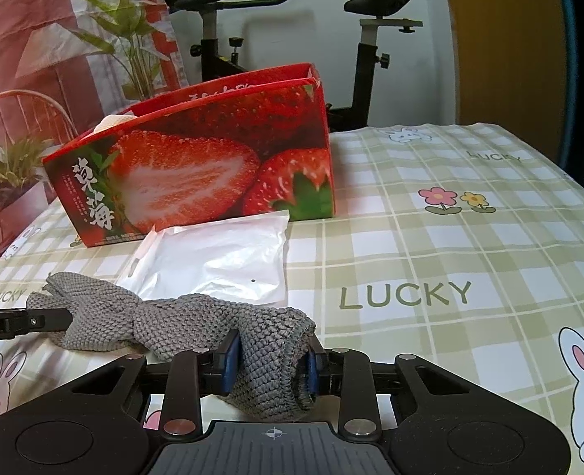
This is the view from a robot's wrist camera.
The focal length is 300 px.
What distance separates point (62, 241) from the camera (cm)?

About 36 cm.

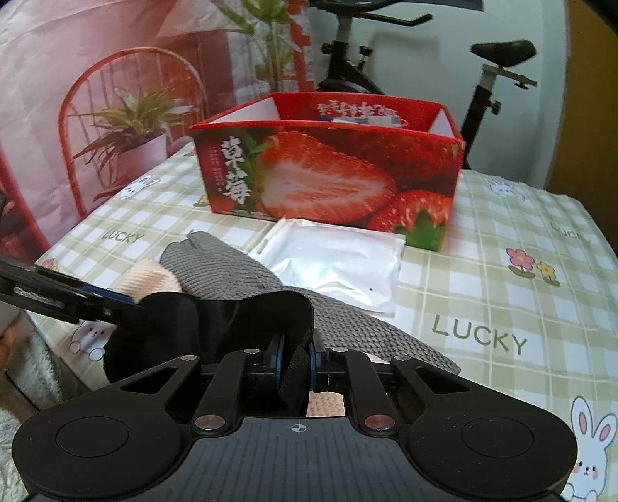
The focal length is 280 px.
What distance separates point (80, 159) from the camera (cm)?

About 47 cm.

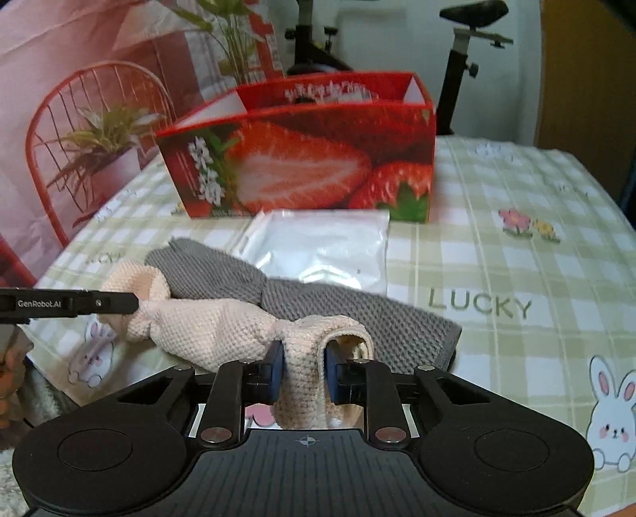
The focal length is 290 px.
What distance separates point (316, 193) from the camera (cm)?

About 31 cm.

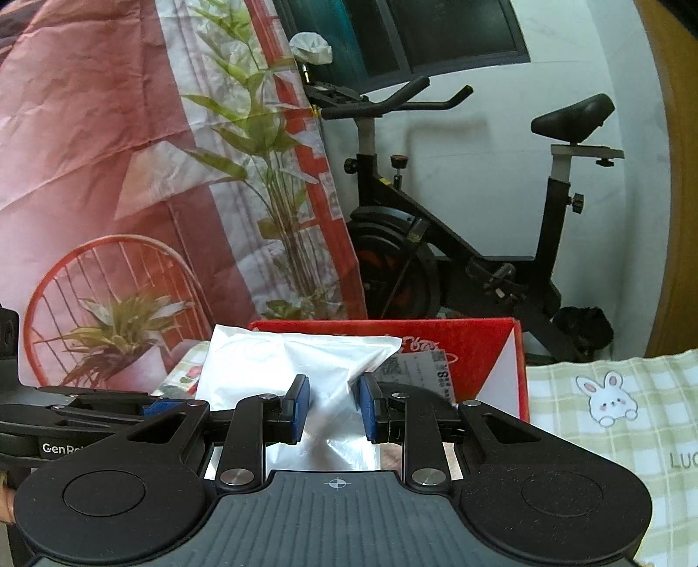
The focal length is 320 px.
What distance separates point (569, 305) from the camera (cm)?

About 102 cm.

